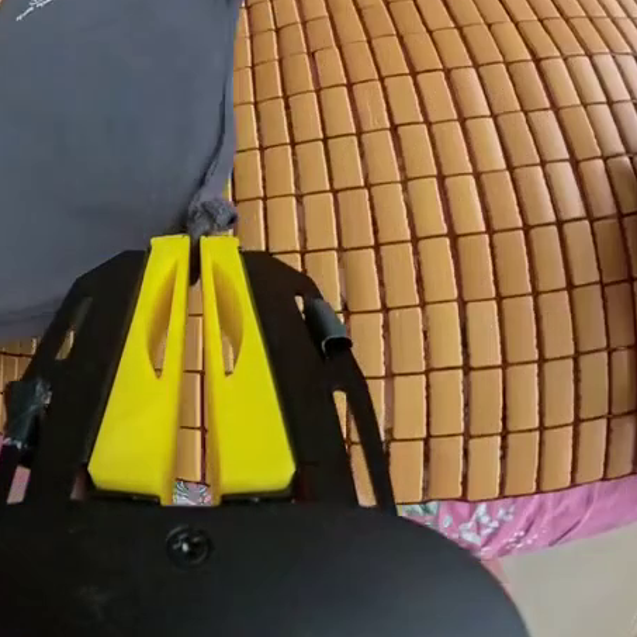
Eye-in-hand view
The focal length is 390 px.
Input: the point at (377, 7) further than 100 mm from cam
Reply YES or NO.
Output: YES
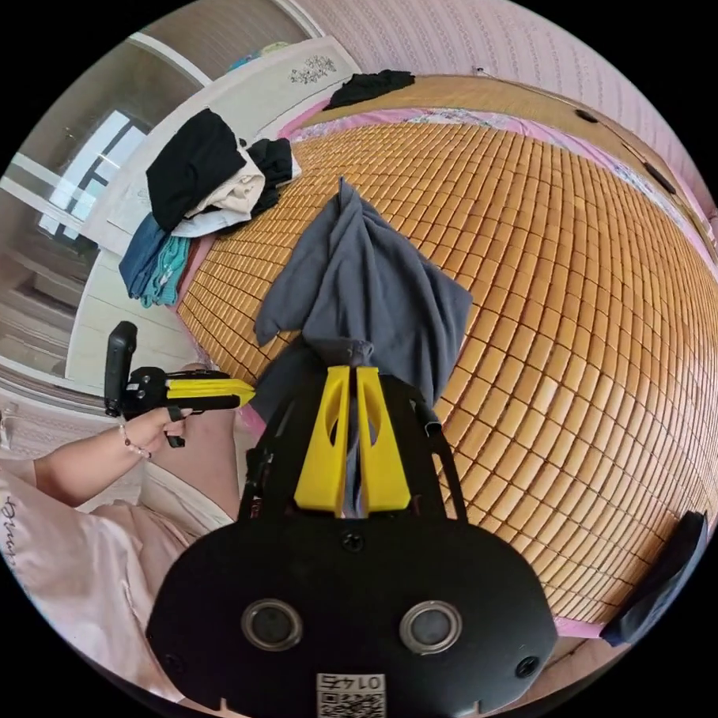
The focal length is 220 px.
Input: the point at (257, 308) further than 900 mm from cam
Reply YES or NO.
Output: NO
